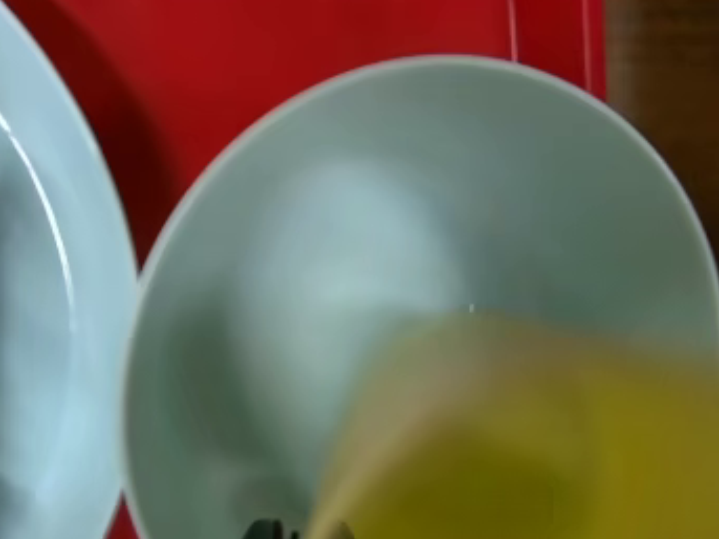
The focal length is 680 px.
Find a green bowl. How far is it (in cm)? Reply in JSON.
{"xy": [441, 189], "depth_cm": 14.9}
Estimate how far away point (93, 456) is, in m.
0.141
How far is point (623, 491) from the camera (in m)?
0.136
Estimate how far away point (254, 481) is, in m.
0.152
